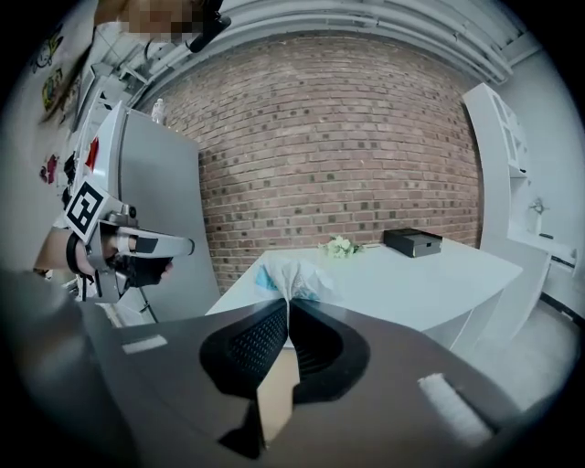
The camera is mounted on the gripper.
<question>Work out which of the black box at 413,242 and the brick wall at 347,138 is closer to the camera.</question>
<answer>black box</answer>
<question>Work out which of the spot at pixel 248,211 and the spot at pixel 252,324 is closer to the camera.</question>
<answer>spot at pixel 252,324</answer>
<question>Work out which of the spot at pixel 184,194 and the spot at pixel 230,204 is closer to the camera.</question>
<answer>spot at pixel 184,194</answer>
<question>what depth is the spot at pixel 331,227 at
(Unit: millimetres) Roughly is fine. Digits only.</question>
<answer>781</answer>
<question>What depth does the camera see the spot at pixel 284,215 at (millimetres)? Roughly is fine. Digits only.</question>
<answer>803</answer>
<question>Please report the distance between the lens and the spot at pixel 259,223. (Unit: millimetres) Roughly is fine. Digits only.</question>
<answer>834</answer>
